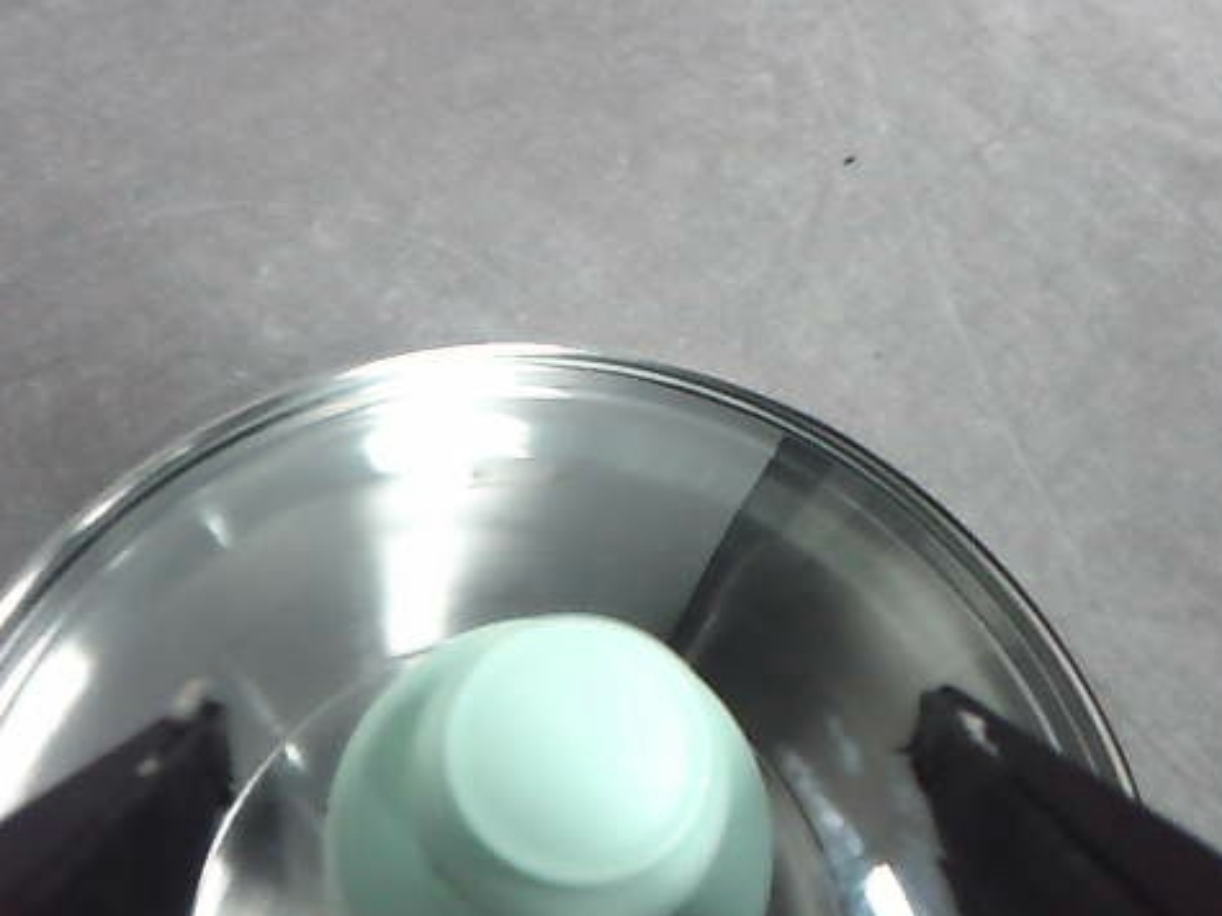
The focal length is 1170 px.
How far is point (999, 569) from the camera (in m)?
0.18
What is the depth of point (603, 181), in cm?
41.2
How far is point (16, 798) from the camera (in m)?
0.15
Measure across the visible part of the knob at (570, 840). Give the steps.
Actual size ≈ 4.8 cm
Edges: (325, 840), (773, 840)
Size in pixels = 773 − 325 = 448 px
